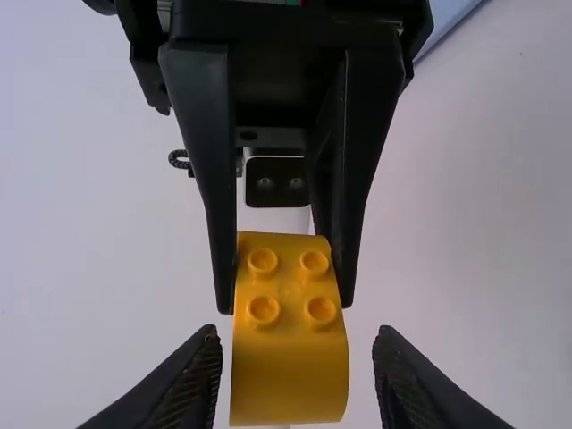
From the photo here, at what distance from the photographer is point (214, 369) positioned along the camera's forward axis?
88 mm

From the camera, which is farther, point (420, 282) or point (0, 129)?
point (0, 129)

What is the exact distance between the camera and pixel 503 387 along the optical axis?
0.765ft

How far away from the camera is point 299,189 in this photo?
203 mm

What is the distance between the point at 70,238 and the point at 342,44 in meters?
0.489

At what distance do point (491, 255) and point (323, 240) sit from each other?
21.2 centimetres

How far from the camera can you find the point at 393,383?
0.250 feet

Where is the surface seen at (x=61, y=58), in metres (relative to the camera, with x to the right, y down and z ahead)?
(-0.366, -0.251, 0.544)

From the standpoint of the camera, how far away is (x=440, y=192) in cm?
33.9

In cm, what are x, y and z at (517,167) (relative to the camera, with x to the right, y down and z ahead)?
(17.8, -4.0, 27.4)

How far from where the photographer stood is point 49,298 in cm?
44.2

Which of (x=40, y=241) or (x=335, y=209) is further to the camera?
(x=40, y=241)

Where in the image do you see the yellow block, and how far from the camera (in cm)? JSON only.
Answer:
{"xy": [290, 379], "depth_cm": 9.1}

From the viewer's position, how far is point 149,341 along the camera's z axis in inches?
17.61

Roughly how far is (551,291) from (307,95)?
0.699 feet

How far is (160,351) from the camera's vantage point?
0.447 metres

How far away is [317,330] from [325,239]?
1.32 inches

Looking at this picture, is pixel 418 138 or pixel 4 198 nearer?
pixel 418 138
